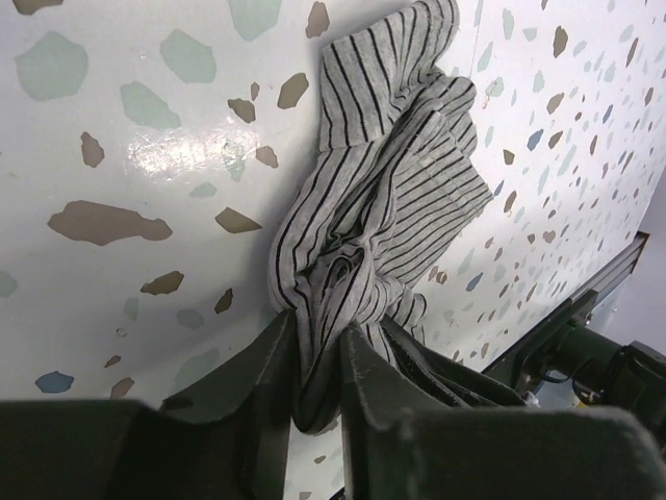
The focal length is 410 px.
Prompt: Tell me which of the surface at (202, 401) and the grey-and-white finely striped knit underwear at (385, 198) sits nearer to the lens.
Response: The surface at (202, 401) sits closer.

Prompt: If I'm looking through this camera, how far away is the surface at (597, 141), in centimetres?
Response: Roughly 33.9 cm from the viewpoint.

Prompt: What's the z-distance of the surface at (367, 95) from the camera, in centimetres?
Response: 13.2 cm, roughly.

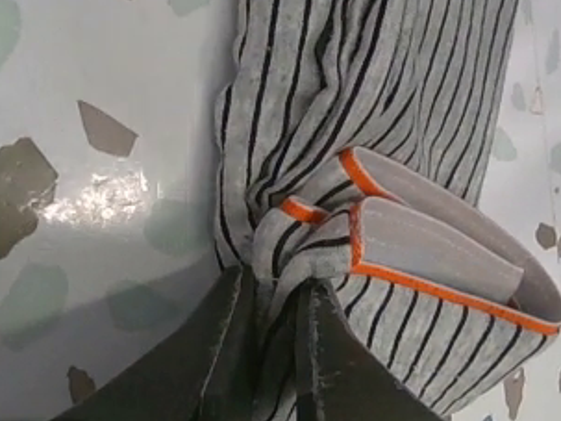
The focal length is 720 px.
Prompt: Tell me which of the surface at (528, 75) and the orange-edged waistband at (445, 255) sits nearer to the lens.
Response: The orange-edged waistband at (445, 255) sits closer.

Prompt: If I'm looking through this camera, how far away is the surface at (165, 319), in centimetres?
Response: Roughly 15.0 cm from the viewpoint.

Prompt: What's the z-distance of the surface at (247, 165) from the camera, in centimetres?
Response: 14.9 cm, roughly.

